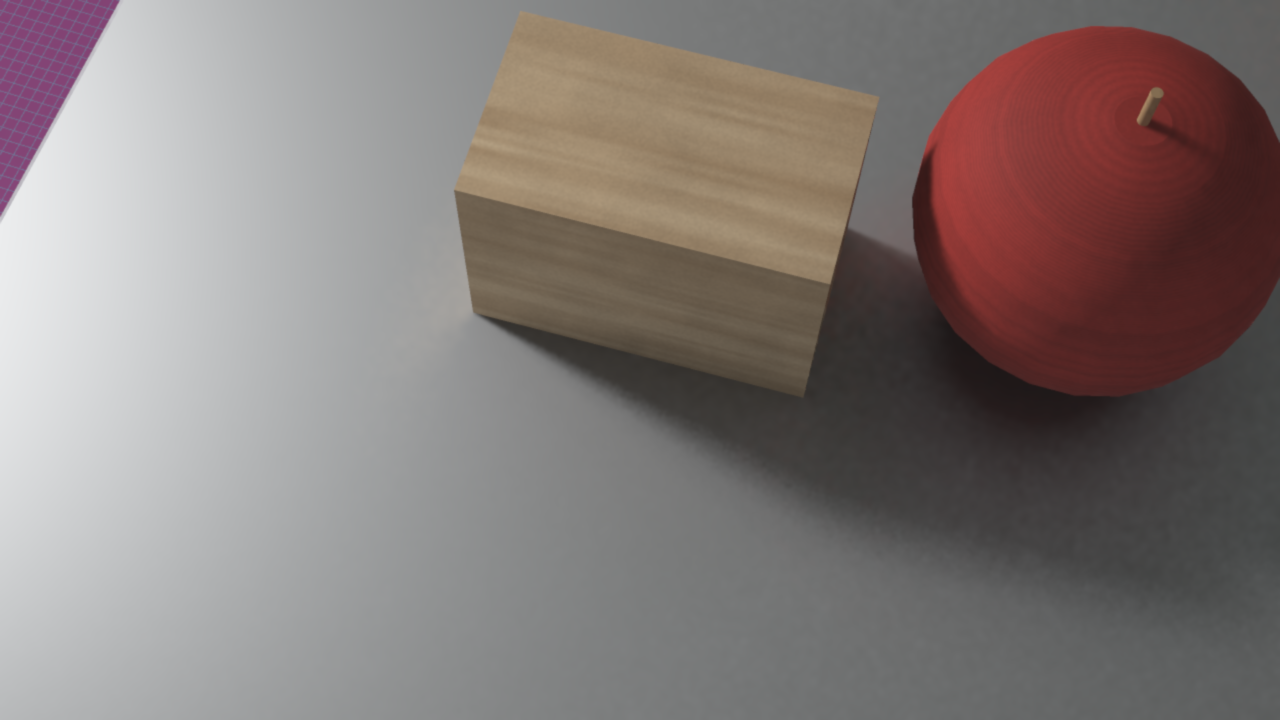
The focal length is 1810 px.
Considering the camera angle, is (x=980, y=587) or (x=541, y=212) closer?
(x=541, y=212)

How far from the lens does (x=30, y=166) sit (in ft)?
1.458

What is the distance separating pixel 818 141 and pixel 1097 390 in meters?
0.081

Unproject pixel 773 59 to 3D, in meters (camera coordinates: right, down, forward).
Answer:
(0.034, -0.076, 0.460)

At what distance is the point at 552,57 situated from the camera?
15.37 inches

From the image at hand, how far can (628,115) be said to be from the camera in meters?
0.385

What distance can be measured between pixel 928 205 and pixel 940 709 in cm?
10.8

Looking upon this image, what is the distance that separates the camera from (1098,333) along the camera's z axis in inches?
14.57

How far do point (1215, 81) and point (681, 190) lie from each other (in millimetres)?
113

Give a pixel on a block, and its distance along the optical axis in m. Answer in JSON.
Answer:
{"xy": [660, 201], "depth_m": 0.376}

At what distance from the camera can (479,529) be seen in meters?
0.406

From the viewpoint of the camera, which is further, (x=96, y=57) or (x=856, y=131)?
(x=96, y=57)

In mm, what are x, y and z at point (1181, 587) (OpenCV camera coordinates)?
(120, 50, 402)

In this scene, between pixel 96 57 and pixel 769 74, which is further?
pixel 96 57

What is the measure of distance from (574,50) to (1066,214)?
0.110 m

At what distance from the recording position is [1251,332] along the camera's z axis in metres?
0.429

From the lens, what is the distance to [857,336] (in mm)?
427

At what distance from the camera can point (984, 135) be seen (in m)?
0.376
